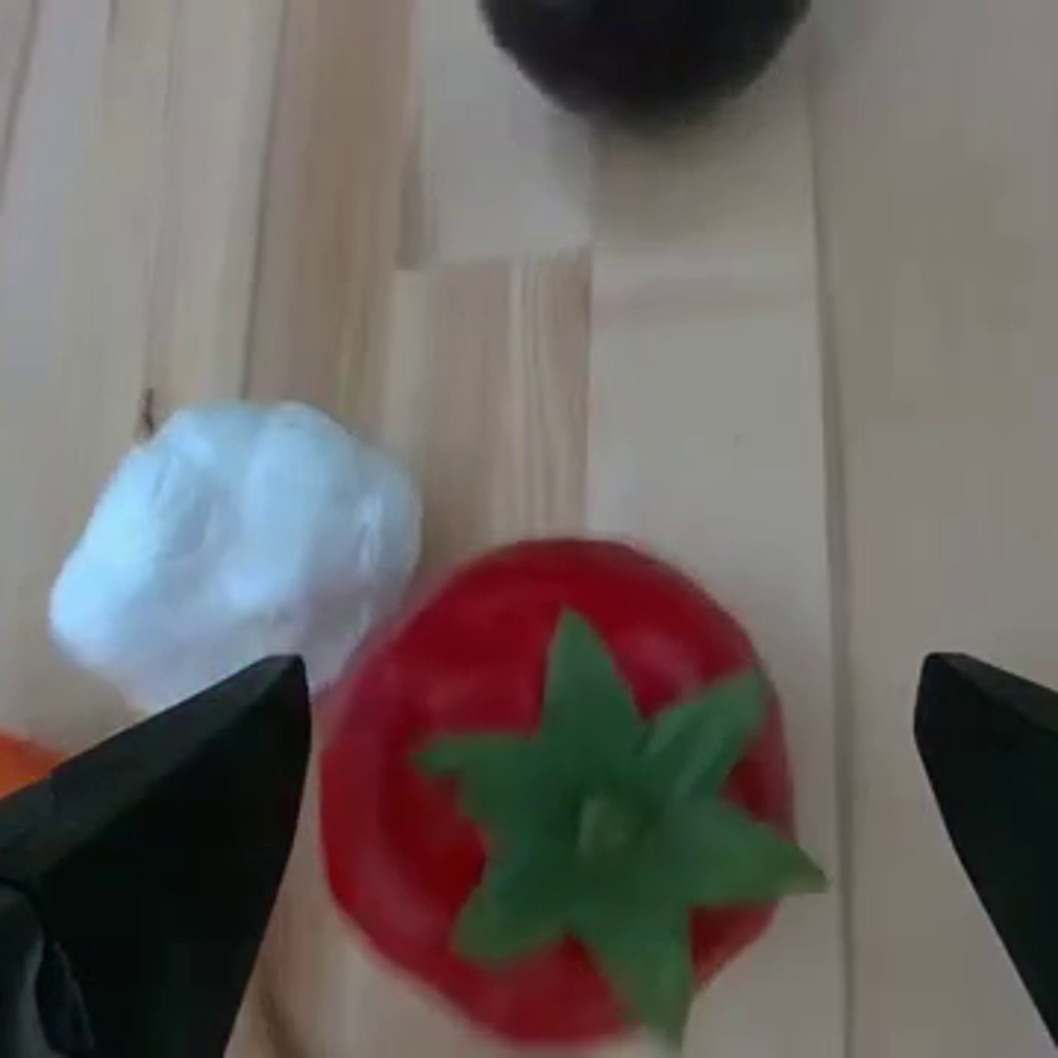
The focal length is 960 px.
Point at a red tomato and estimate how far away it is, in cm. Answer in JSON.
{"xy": [562, 792], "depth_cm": 10.7}
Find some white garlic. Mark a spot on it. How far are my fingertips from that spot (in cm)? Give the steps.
Where the fingertips would meet: pixel (614, 706), depth: about 11.0 cm
White garlic: pixel (230, 553), depth: about 14.7 cm
Forward = object depth - fingertip depth = 14.7 - 11.0 = 3.7 cm
Right of the fingertips: about -5.6 cm
Down from the fingertips: about -1.7 cm
Distance = sqrt(forward^2 + right^2 + down^2) = sqrt(3.7^2 + (-5.6)^2 + (-1.7)^2) = 6.9 cm
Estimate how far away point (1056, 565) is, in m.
0.155
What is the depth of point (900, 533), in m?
0.163
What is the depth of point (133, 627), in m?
0.147
